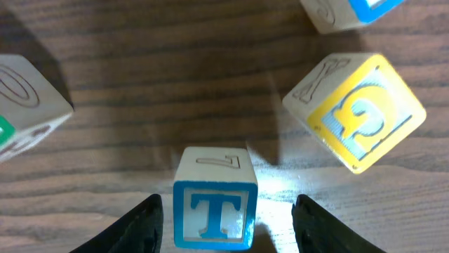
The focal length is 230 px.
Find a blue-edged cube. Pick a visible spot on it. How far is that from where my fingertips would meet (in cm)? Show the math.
Where the fingertips would meet: pixel (223, 207), depth ≈ 9.5 cm
Blue-edged cube: pixel (215, 181), depth ≈ 7.8 cm
Forward = object depth - fingertip depth = 7.8 - 9.5 = -1.7 cm
Right of the fingertips ≈ -0.3 cm
Down from the fingertips ≈ -1.5 cm
Straight-line distance = √(forward² + right² + down²) = √((-1.7)² + (-0.3)² + (-1.5)²) = 2.3 cm
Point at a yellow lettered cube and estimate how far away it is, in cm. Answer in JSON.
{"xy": [353, 102], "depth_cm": 7.2}
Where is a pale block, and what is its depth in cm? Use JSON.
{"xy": [35, 108], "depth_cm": 8.2}
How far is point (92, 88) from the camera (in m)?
0.098
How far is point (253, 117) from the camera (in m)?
0.104
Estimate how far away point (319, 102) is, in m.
0.072
